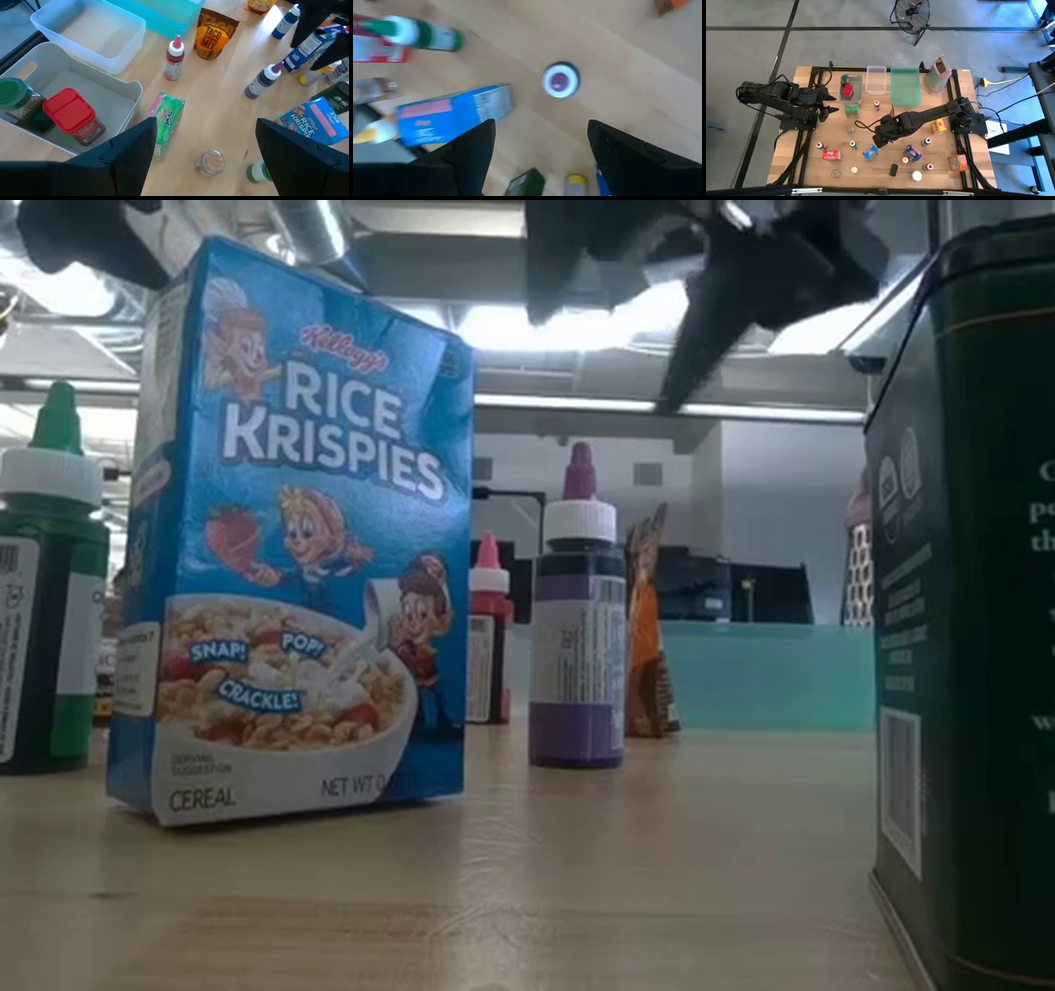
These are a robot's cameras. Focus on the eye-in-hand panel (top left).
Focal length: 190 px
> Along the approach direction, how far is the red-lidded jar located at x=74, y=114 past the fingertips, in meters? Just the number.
0.143
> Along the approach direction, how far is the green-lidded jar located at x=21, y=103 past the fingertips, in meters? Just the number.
0.124
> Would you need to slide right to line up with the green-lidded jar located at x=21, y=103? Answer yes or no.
No.
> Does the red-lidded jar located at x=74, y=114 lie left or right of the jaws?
left
